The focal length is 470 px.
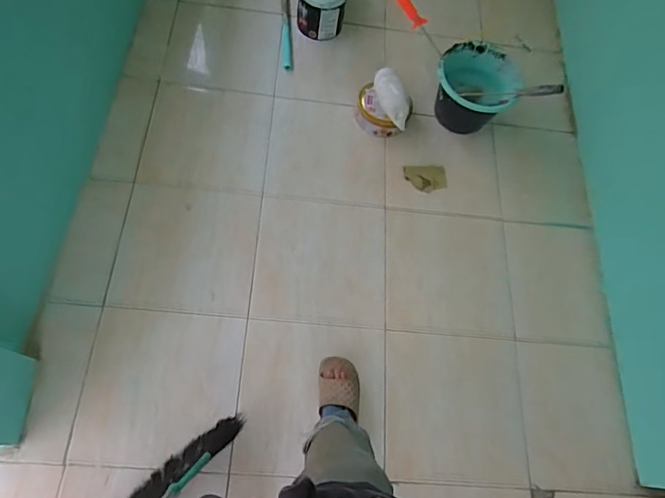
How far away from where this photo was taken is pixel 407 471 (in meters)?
1.211

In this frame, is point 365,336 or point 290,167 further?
point 290,167

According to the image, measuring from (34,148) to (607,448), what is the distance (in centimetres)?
169.6

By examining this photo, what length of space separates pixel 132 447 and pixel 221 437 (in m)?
0.231

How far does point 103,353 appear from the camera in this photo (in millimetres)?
1217

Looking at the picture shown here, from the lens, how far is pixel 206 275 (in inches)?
52.97

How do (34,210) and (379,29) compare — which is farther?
(379,29)

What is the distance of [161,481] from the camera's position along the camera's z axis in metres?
1.118

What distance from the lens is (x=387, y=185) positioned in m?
1.561

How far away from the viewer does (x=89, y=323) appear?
124.8cm

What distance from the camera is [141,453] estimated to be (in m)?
1.136

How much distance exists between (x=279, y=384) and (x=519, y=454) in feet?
2.202

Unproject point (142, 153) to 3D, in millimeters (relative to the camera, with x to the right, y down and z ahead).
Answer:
(-609, -306, 1493)

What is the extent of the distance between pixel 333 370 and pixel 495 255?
64.2cm

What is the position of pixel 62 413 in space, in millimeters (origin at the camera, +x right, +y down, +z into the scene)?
(-675, 412, 1160)

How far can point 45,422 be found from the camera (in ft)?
3.782

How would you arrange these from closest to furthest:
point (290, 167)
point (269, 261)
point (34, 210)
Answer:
point (34, 210) → point (269, 261) → point (290, 167)

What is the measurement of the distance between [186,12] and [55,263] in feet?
3.709

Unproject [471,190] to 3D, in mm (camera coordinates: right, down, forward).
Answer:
(468, -196, 1595)

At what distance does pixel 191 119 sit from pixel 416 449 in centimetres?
125.4

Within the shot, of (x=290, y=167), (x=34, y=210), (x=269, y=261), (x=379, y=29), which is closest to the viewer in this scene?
(x=34, y=210)

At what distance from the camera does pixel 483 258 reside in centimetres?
148.2

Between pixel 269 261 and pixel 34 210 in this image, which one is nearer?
pixel 34 210
